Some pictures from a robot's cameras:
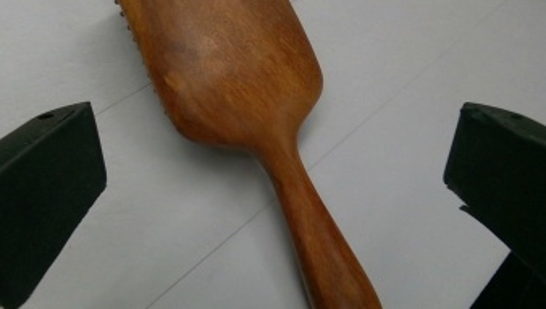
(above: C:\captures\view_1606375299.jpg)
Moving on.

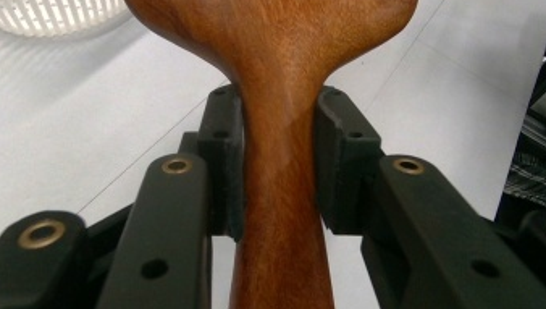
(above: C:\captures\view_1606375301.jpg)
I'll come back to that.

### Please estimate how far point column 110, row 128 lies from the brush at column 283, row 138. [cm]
15.6 cm.

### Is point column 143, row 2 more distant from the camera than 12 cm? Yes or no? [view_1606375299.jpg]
Yes.

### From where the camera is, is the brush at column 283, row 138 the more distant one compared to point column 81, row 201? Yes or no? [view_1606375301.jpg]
No.

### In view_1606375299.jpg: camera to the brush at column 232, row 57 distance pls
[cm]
16.0 cm.

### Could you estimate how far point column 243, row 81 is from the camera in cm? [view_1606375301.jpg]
9.6 cm.

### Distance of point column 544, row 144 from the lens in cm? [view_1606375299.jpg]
7.0 cm.

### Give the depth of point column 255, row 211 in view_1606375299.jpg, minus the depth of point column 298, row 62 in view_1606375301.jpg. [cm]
8.5 cm.

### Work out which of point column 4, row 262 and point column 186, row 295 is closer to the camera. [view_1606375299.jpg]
Point column 4, row 262.

